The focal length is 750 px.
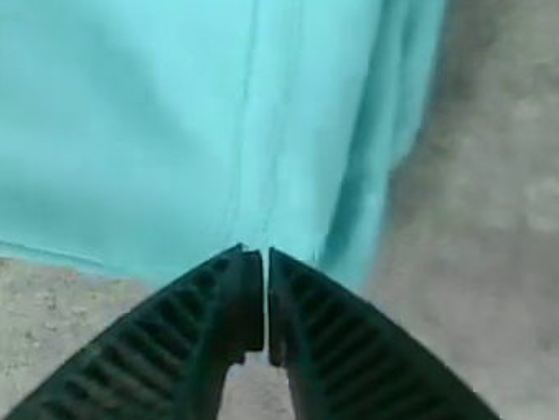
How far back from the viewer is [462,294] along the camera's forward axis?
16.9 cm

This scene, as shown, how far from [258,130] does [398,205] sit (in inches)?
1.41

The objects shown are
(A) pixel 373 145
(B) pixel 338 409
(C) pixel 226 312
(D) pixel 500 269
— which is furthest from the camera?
(D) pixel 500 269

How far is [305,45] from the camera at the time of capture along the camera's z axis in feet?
0.428

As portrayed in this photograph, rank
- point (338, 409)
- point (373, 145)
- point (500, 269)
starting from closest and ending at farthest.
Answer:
point (338, 409) < point (373, 145) < point (500, 269)

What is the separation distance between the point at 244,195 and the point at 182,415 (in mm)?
62

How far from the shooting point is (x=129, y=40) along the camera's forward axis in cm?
14.0

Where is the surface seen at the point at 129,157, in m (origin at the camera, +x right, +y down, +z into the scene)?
(-0.031, -0.011, 0.154)

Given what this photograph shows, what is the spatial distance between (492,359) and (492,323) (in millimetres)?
11

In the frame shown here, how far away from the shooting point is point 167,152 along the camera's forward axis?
0.151 m

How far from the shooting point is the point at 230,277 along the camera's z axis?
12.4 cm

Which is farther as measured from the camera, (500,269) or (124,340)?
(500,269)

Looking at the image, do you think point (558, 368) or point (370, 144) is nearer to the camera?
point (370, 144)

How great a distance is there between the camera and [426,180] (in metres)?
0.153

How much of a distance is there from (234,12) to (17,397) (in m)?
0.137

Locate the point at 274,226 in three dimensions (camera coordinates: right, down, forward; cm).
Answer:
(-0.1, 0.3, 15.0)

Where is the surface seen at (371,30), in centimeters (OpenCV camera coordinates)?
(1.6, -3.0, 12.5)

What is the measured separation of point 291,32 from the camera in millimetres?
131

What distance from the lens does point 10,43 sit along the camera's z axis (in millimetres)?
146

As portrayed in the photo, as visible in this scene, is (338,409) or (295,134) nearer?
(338,409)

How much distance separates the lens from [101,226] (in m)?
0.165

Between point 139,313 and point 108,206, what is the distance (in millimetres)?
54
